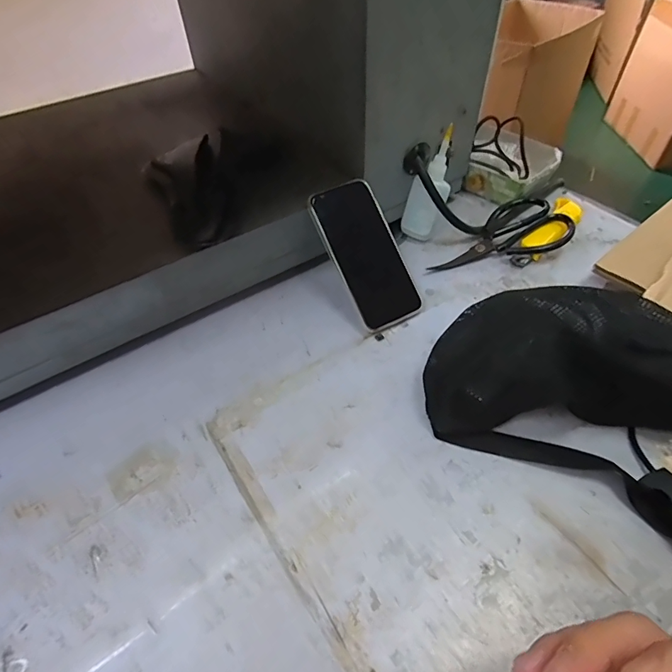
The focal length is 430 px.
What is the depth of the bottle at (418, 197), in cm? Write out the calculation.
Edge pixels: (453, 125), (411, 238)
Real size parallel to the image plane ≈ 15.0 cm
Size in pixels = √((453 - 411)² + (238 - 125)²) = 121 px
Depth = focal length × real size / size in pixels = 430 × 15.0 / 121 = 53.3 cm
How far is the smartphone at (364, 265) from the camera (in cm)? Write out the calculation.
Edge pixels: (332, 188), (396, 324)
Real size parallel to the image plane ≈ 16.9 cm
Size in pixels = √((396 - 332)² + (324 - 188)²) = 150 px
Depth = focal length × real size / size in pixels = 430 × 16.9 / 150 = 48.4 cm
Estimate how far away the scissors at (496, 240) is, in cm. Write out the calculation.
Edge pixels: (426, 269), (565, 205)
Real size parallel to the image plane ≈ 19.2 cm
Size in pixels = √((565 - 426)² + (269 - 205)²) = 153 px
Depth = focal length × real size / size in pixels = 430 × 19.2 / 153 = 54.0 cm
